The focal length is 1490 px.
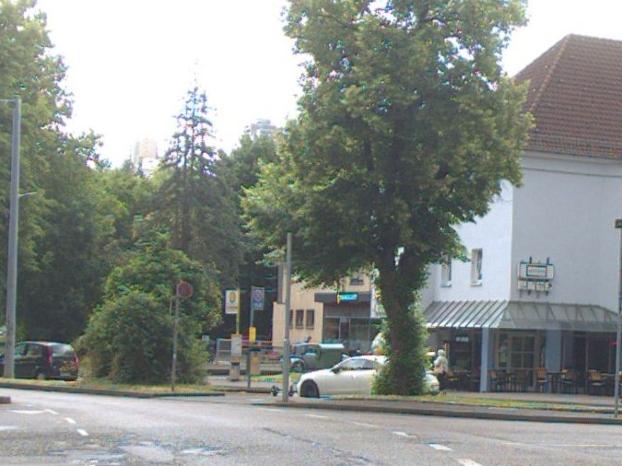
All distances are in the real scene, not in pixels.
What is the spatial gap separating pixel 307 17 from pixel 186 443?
16789 mm

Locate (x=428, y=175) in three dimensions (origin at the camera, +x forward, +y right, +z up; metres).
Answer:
(37.02, 2.92, 1.38)

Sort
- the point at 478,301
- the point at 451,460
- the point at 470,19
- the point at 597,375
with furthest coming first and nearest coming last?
the point at 478,301 > the point at 597,375 > the point at 470,19 > the point at 451,460

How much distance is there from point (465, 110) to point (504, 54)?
3853 millimetres

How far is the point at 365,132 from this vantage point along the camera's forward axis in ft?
120

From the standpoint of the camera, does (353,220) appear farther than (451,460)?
Yes

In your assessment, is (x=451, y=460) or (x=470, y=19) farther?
(x=470, y=19)

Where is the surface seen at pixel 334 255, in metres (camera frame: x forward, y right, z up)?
(38.88, 0.60, -0.55)

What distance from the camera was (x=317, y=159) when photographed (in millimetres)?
35543

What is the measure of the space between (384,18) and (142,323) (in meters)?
12.9

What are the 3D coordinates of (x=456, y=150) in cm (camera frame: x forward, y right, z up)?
(3573, 349, 189)

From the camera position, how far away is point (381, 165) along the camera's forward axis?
132 ft

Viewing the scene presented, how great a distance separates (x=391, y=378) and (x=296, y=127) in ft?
22.5

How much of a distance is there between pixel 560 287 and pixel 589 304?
1420 mm

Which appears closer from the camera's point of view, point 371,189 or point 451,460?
point 451,460

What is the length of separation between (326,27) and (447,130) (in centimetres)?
438

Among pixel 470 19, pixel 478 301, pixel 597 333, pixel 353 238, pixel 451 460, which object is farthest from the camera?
pixel 597 333

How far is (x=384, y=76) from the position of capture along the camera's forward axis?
33.8m

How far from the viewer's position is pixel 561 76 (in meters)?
60.9

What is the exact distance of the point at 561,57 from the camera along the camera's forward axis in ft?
203

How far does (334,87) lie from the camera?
3886 centimetres

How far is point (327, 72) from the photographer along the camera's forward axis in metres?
37.0

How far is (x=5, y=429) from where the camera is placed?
2463 centimetres
